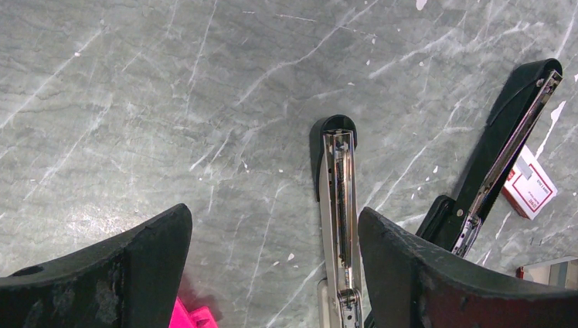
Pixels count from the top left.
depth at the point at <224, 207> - 24.7 cm
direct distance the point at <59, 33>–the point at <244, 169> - 14.2 cm
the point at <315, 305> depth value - 28.3 cm
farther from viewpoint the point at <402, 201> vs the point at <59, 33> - the point at <402, 201>
